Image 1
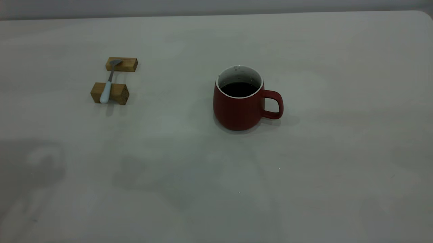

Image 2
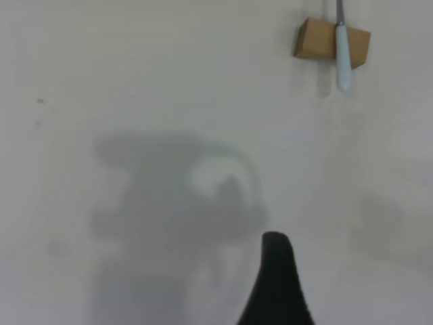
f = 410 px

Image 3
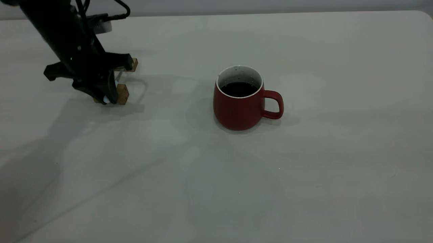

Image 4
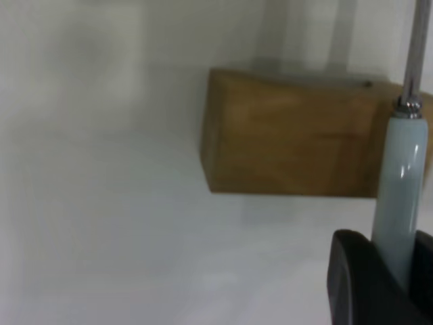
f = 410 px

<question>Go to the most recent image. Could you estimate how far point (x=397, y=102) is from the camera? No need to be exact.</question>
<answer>11 cm</answer>
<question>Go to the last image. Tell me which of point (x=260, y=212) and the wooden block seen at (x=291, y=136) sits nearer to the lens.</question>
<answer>the wooden block seen at (x=291, y=136)</answer>
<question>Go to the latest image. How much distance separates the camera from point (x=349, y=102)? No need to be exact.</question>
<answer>11 cm</answer>
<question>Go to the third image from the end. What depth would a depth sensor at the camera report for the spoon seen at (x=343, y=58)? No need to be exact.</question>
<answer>37 cm</answer>
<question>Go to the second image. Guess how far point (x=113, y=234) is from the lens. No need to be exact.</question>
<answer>39 cm</answer>
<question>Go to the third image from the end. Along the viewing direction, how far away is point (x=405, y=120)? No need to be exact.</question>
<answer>41 cm</answer>
